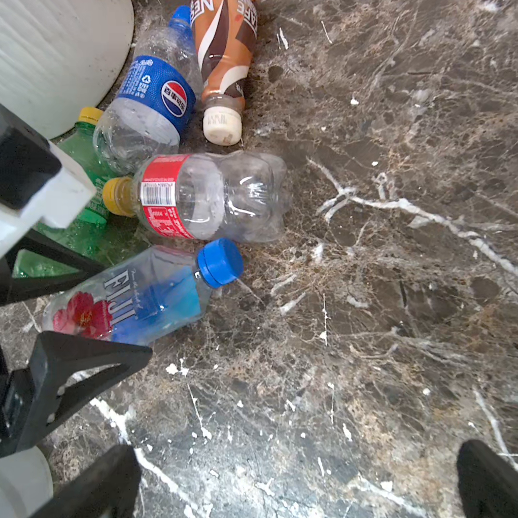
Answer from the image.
- If you nudge a selection box from the green bottle near (79,238) to the brown bottle near (224,14) on this image using arrow keys, do you press left or right?
- Right
- Suppose a gust pushed the brown bottle near (224,14) leftward in the camera's view. Would that bring it nearer to the green bottle near (79,238) side to side?
- Yes
- Suppose someone pokes the blue-labelled bottle near (148,295) so it slides right in the picture; does it go away from the centre or toward the centre of the frame?
- Toward the centre
- From the camera's view, is it false that the blue-labelled bottle near (148,295) is to the right of the gripper?
- Yes
